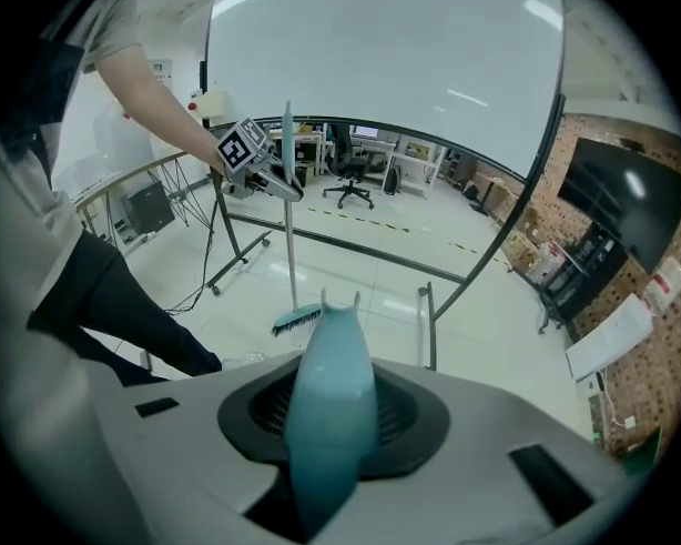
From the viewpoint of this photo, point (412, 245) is 144.9 cm away.
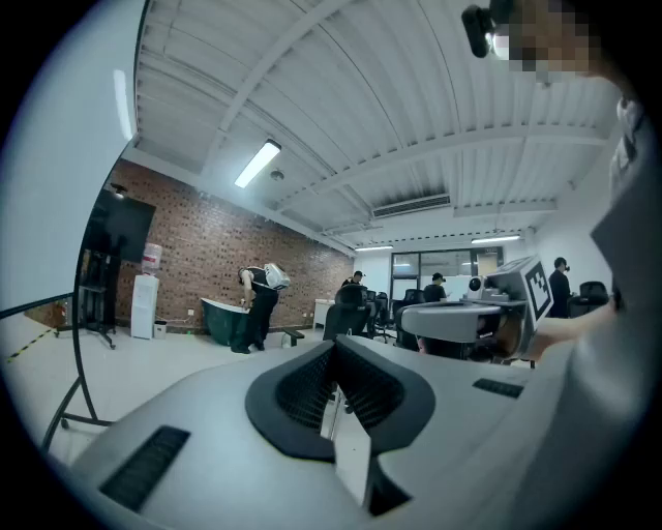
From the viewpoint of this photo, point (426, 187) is 225.9 cm away.
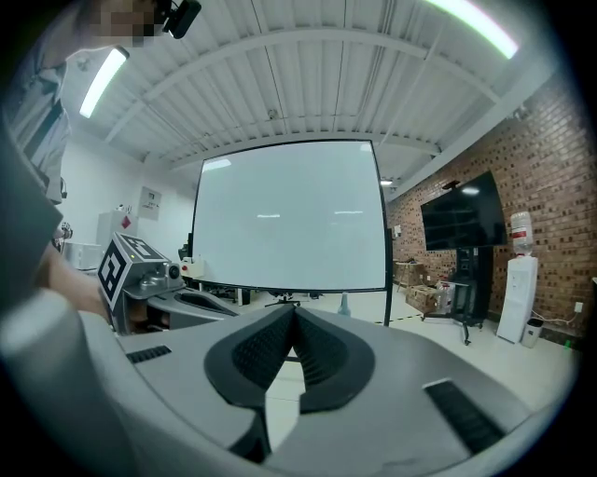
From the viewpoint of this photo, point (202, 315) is 11.5 cm away.
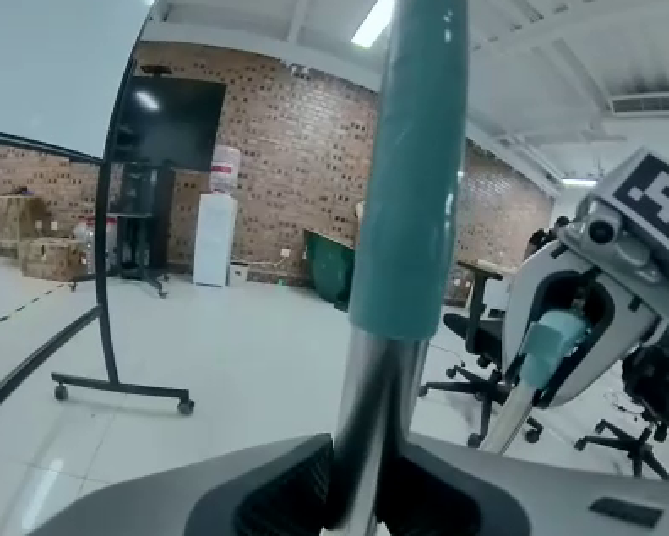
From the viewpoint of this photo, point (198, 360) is 111.9 cm away.
